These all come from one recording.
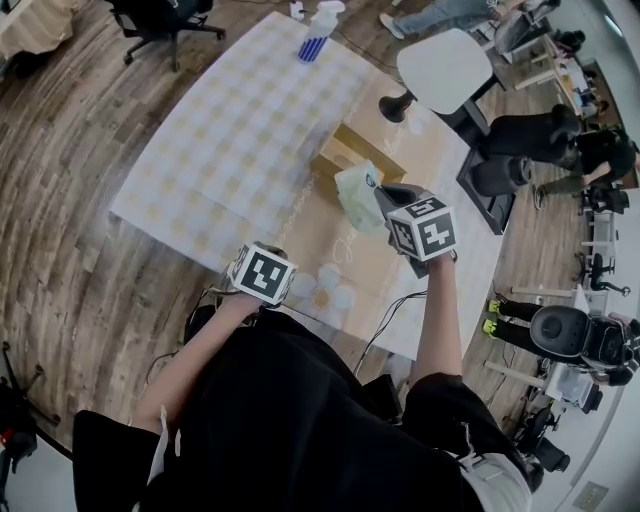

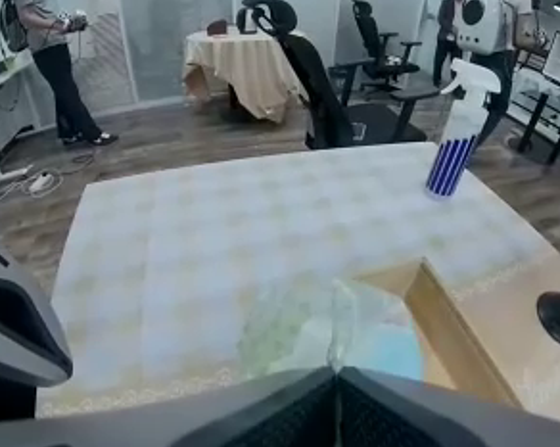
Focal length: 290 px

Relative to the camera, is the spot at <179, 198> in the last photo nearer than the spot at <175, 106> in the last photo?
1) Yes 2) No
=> 1
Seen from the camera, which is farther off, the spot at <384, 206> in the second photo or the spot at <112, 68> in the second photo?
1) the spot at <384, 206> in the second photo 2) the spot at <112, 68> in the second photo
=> 2
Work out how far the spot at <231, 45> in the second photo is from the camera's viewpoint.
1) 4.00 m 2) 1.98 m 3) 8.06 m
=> 2
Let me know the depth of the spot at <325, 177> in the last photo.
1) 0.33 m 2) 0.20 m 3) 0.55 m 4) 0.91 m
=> 3
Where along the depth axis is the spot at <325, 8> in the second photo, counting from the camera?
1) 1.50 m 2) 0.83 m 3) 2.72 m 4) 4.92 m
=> 3
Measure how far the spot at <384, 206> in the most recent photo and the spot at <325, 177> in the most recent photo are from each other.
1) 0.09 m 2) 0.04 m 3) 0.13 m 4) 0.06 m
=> 3
